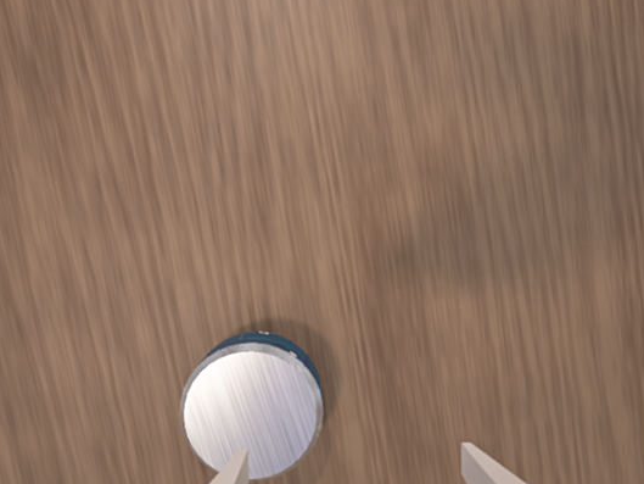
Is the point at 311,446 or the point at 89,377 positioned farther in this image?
the point at 89,377

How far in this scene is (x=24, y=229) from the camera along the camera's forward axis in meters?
0.265

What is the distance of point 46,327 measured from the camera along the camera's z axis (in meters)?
0.268

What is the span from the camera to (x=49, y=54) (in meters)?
0.262

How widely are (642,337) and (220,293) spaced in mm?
288

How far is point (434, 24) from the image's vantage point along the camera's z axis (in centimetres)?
26.6

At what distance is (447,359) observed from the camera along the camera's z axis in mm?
274

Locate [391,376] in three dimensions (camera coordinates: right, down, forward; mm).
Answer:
(47, 91, 273)

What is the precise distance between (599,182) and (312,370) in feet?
0.738

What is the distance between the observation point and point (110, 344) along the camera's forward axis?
26.9cm

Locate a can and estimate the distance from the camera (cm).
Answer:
[253, 405], 23.7 cm

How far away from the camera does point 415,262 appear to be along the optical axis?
0.271 meters

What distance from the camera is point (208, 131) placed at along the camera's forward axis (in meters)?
0.265

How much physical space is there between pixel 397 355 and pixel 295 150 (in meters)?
0.151

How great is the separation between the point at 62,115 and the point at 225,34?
11.4 centimetres

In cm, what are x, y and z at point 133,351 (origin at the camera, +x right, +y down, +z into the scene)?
(-12.4, 7.2, 26.9)
